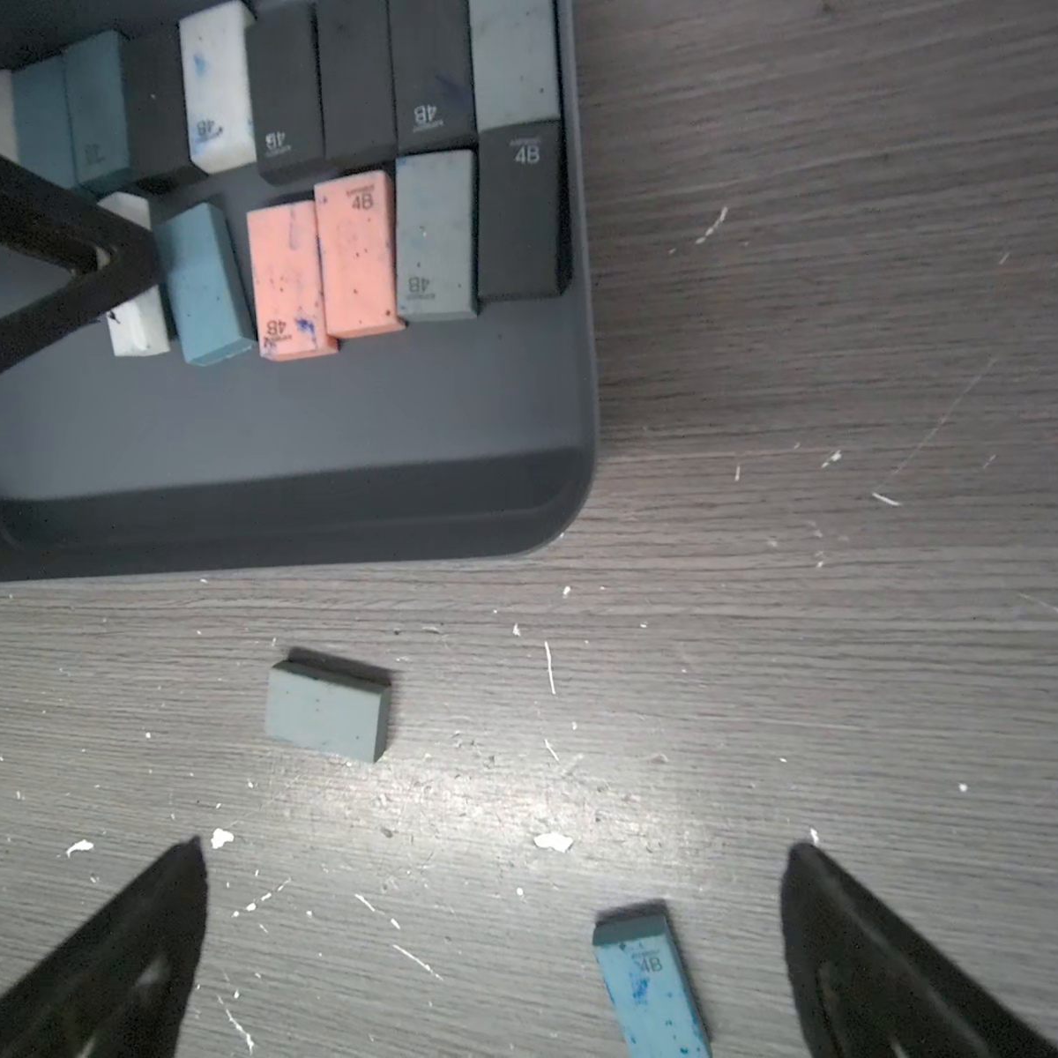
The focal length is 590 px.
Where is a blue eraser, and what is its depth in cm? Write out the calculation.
Position in the image: (201, 273)
Endpoints: (167, 293), (239, 274)
Size in pixels = √((239 - 167)² + (293 - 274)²) = 74 px
Actual size ≈ 2.7 cm
Depth = focal length × actual size / size in pixels = 590 × 2.7 / 74 = 21.5 cm
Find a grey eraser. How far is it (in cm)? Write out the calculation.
Position in the image: (324, 714)
Endpoints: (317, 750), (337, 673)
Size in pixels = √((337 - 317)² + (750 - 673)²) = 80 px
Actual size ≈ 2.8 cm
Depth = focal length × actual size / size in pixels = 590 × 2.8 / 80 = 20.6 cm
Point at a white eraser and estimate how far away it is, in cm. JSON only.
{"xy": [219, 119], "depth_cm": 19.9}
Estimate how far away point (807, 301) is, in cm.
16.9
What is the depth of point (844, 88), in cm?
16.2
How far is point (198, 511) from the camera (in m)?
0.23
